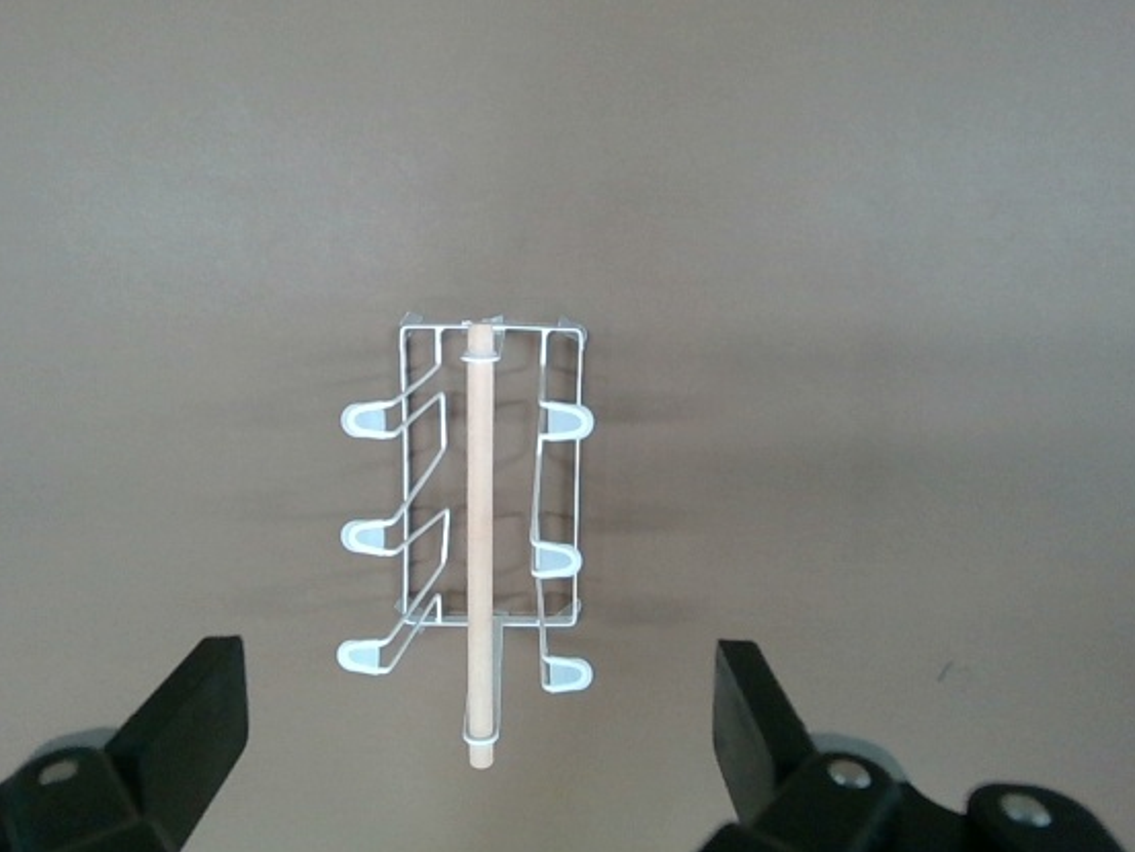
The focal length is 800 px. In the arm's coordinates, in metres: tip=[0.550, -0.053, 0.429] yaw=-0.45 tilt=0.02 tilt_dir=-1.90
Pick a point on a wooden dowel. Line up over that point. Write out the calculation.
Wooden dowel: pixel (479, 413)
Where the gripper would land: (515, 409)
Gap right in the image: about -0.015 m
Gap up in the image: about 0.023 m
Image right, in the arm's axes = (cos(yaw), sin(yaw)) = (cos(-0.45), sin(-0.45)) = (0.900, -0.435)
Image up, in the arm's axes = (-sin(yaw), cos(yaw)) = (0.435, 0.900)
Move = gap right * image right + gap up * image up = -0.015 * (0.900, -0.435) + 0.023 * (0.435, 0.900) = (-0.003, 0.027) m
New position = tip + move = (0.550, -0.053) + (-0.003, 0.027) = (0.547, -0.026) m
Length of the move = sqrt((-0.003)^2 + 0.027^2) = 0.027 m
Already lined up (within 0.02 m)? 0.027 >= 0.02, so no
